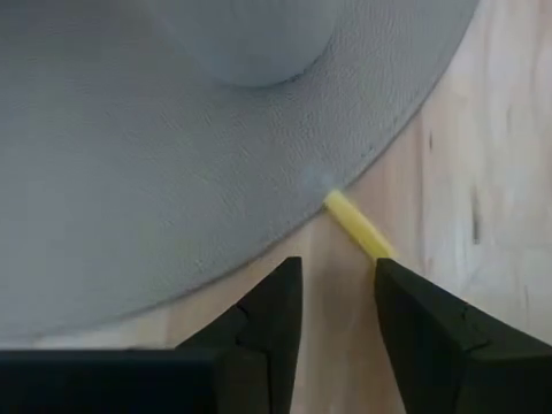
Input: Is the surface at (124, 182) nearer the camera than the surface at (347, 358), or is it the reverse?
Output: the surface at (347, 358)
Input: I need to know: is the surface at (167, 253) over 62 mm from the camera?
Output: yes
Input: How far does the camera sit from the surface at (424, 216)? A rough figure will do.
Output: roughly 110 mm
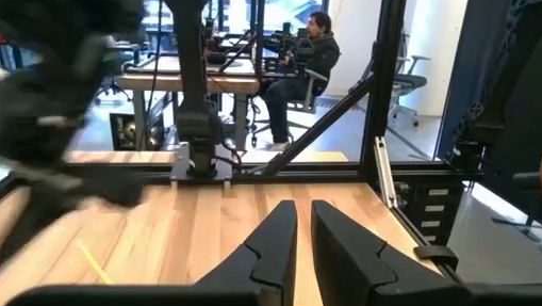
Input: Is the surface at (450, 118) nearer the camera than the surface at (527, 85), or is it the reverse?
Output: the surface at (527, 85)
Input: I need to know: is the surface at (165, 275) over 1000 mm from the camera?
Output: no
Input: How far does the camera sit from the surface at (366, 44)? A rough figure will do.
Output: roughly 3904 mm
